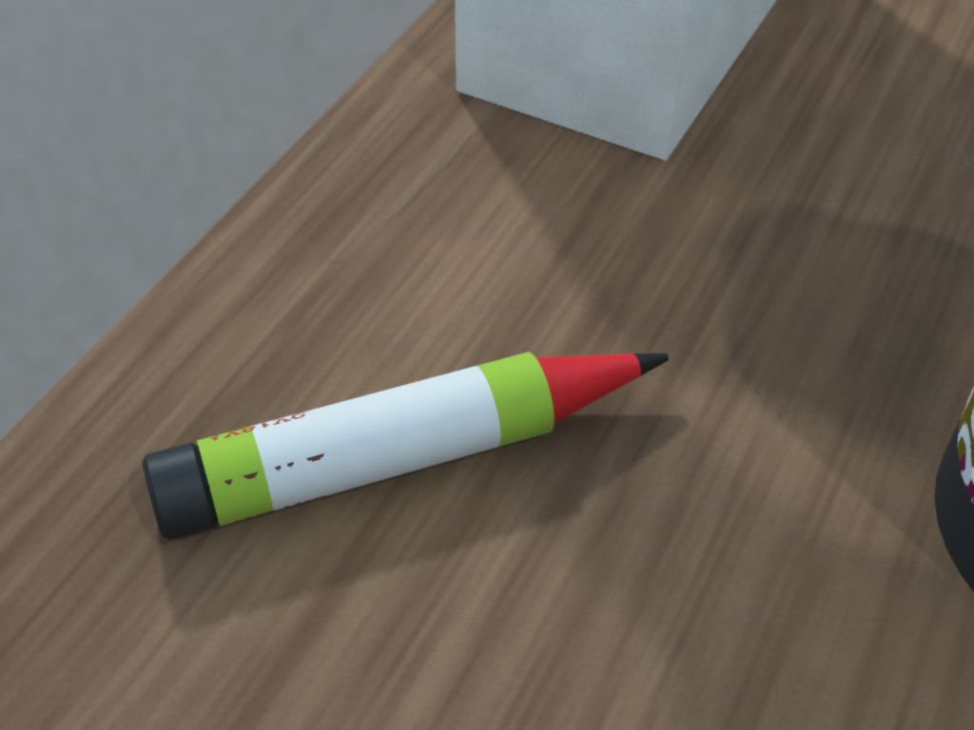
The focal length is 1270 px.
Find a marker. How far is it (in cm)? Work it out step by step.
Pixel: (375, 437)
Opposite edges: (150, 499), (666, 352)
Apparent size = sqrt((666 - 150)^2 + (499 - 352)^2) = 537 px
True size: about 9.9 cm
Depth = focal length * true size / apparent size = 1270 * 9.9 / 537 = 23.4 cm
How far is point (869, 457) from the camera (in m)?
0.24
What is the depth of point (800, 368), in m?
0.25
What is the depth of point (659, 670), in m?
0.21
